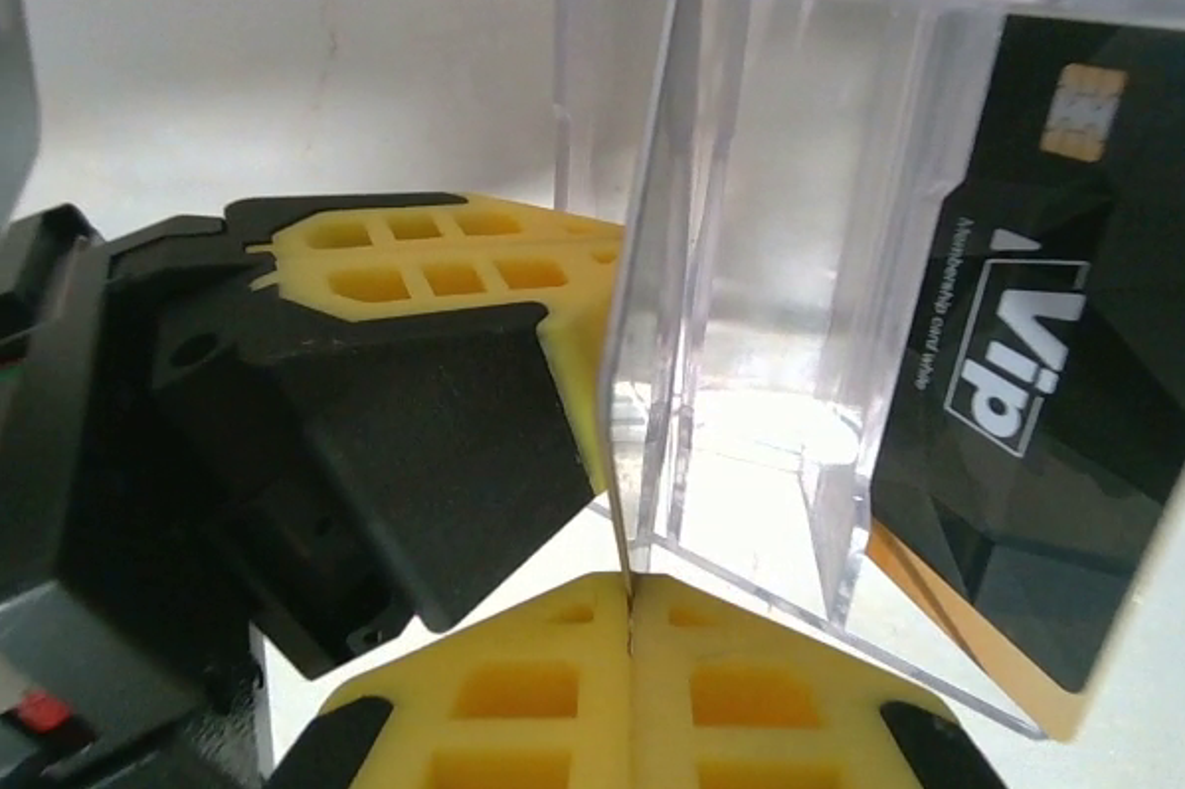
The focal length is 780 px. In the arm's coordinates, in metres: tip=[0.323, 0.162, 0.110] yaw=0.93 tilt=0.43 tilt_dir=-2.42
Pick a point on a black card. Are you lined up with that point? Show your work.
Black card: at (1043, 354)
Spot straight below the gripper: (810, 339)
Error right in the image ≈ 0.042 m
Error up in the image ≈ 0.024 m
Image right, in the arm's axes = (cos(yaw), sin(yaw)) = (cos(0.93), sin(0.93)) = (0.598, 0.802)
Image up, in the arm's axes = (-sin(yaw), cos(yaw)) = (-0.802, 0.598)
Move = error right × image right + error up × image up = 0.042 × (0.598, 0.802) + 0.024 × (-0.802, 0.598) = (0.006, 0.048) m
New position = tip + move = (0.323, 0.162) + (0.006, 0.048) = (0.329, 0.210) m
Distance to move = √(0.006² + 0.048²) = 0.048 m
Lined up (within 0.02 m)? 0.048 ≥ 0.02, so no
